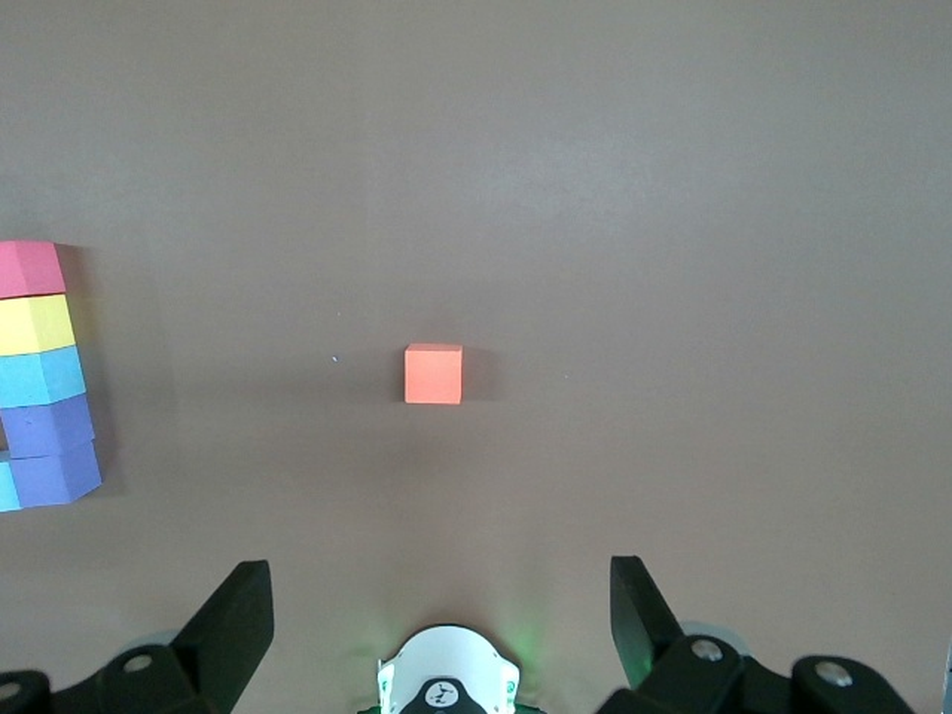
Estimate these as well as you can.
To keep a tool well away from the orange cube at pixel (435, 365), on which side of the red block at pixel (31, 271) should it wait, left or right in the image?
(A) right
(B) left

B

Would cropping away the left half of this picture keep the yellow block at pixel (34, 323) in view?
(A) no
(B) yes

A

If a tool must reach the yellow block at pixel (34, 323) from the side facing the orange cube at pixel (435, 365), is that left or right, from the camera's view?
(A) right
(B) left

A

